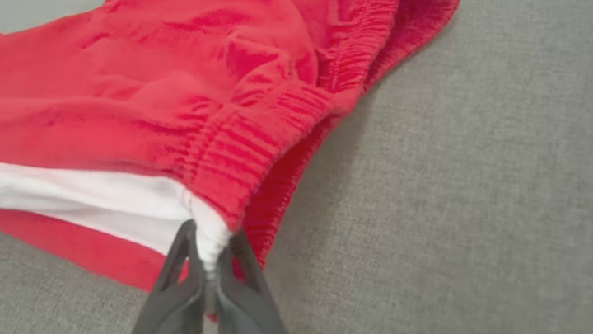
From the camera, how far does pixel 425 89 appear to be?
17.6 cm

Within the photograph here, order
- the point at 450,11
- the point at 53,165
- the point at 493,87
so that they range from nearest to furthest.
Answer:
1. the point at 53,165
2. the point at 493,87
3. the point at 450,11

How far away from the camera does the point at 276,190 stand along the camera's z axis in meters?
0.141

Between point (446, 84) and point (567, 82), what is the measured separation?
41mm

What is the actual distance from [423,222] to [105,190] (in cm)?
10.3

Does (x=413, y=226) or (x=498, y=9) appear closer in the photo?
(x=413, y=226)

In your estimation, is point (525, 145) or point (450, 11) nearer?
point (525, 145)

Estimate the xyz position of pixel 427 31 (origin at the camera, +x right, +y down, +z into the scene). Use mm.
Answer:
(55, -59, 190)

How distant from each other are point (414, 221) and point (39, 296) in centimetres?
14.4

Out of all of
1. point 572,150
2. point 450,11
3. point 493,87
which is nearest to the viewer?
point 572,150

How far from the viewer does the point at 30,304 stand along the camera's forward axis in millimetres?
143

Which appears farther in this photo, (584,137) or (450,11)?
(450,11)

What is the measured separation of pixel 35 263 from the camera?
153 millimetres

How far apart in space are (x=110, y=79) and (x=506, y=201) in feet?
0.574

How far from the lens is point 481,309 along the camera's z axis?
0.122 m

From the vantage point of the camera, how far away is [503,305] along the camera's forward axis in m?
0.122

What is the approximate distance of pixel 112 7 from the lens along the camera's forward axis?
0.243m

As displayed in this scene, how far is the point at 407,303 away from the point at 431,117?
0.074 m

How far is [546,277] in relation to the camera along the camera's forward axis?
12.5 cm

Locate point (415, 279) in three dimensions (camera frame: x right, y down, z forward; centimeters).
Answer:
(3.5, 3.4, 12.9)

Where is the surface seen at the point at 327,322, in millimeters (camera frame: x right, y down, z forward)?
(9, 47, 125)

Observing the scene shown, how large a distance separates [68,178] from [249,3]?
126mm

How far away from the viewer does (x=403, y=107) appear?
0.560ft
